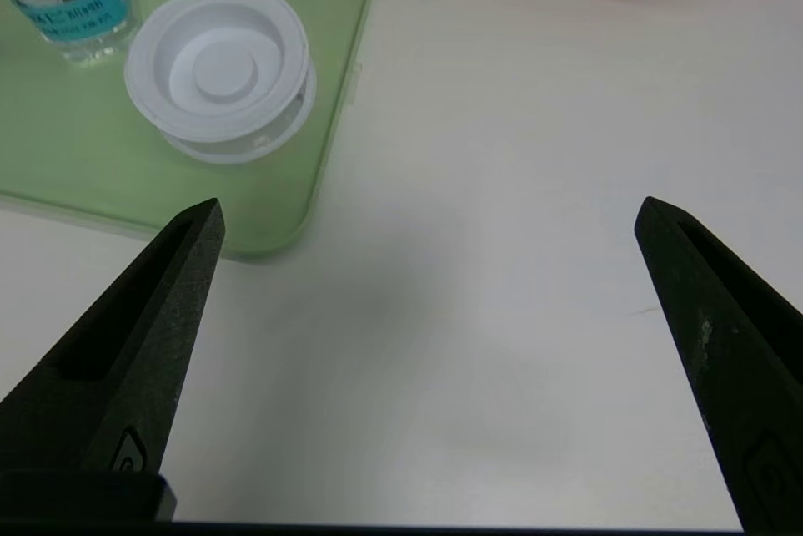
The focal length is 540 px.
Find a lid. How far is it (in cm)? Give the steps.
Pixel: (219, 53)
Endpoints: (142, 113), (294, 11)
Size in pixels = sqrt((294 - 142)**2 + (113 - 11)**2) = 183 px
Real size ~ 10.4 cm
Depth = focal length * real size / size in pixels = 540 * 10.4 / 183 = 30.7 cm
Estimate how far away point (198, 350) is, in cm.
29.7
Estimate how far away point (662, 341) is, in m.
0.295
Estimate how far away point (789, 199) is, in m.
0.317
